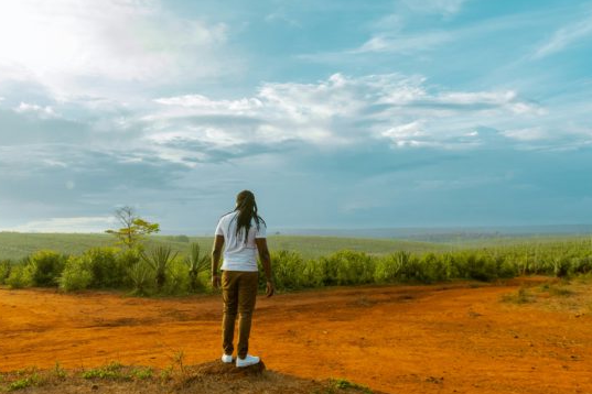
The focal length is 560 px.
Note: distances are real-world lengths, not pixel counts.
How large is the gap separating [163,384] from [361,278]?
1668cm

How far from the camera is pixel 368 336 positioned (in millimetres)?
12459

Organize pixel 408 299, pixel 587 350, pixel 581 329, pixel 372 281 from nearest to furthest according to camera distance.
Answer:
pixel 587 350 → pixel 581 329 → pixel 408 299 → pixel 372 281

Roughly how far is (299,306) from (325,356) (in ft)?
21.6

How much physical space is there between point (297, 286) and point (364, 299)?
9.96ft

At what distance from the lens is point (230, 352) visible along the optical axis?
6.88 metres

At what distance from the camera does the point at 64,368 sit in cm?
755

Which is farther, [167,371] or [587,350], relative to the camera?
[587,350]

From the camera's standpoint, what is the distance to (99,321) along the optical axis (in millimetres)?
13233

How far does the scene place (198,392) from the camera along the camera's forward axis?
6.06 m

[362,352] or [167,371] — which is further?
[362,352]

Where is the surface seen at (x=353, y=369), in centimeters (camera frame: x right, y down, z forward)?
(87, 279, 918)

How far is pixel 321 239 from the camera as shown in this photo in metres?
79.3

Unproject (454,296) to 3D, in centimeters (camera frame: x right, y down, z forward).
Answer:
(538, 351, 2042)

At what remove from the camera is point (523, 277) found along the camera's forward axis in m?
28.5

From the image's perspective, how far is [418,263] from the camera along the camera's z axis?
24.9 m

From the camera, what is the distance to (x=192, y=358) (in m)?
8.99

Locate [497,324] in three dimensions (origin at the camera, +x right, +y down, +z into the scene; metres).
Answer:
(4.77, 3.10, 14.34)

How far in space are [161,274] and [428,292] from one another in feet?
32.6

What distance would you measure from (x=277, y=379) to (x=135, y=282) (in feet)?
41.3

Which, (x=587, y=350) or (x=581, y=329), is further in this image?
(x=581, y=329)

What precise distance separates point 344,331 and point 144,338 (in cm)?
452

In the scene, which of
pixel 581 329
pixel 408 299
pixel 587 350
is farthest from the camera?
pixel 408 299
